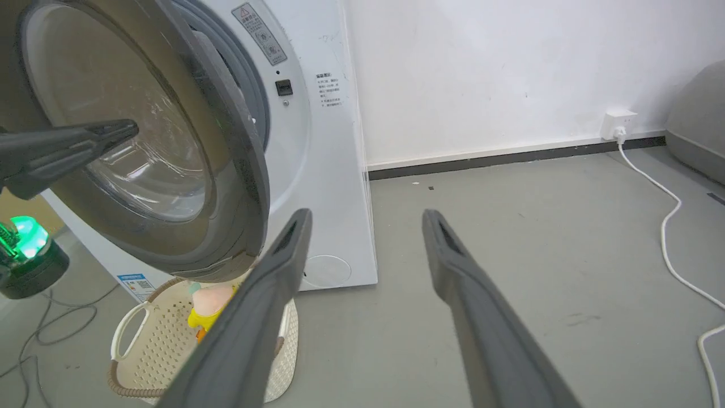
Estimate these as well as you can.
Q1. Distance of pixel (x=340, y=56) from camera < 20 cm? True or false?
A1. False

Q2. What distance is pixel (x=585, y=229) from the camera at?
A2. ~74.2 cm

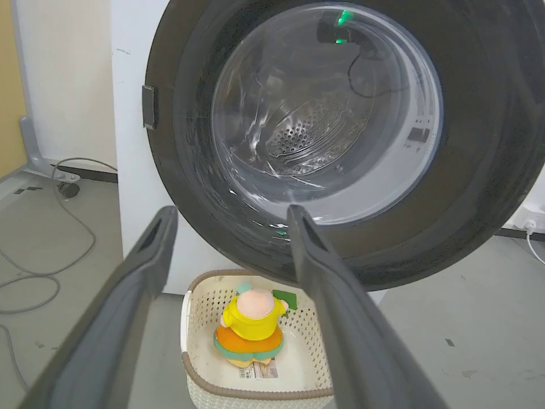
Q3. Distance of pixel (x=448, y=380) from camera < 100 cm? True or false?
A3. True

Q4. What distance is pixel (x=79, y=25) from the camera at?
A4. ~76.4 cm

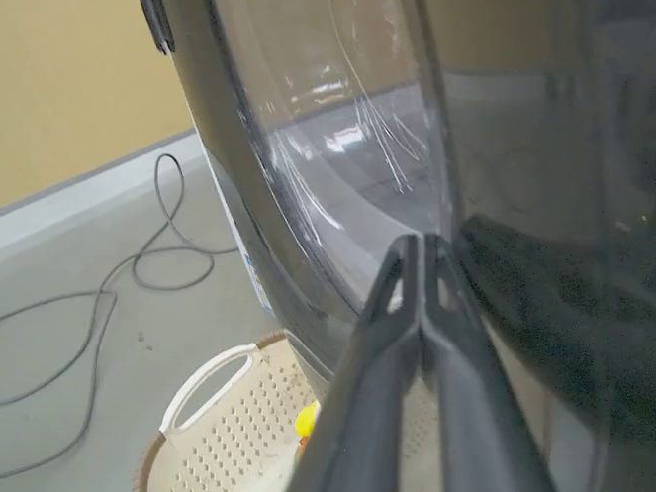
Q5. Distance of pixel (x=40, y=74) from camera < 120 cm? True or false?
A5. True

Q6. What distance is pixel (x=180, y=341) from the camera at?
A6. ~79.3 cm

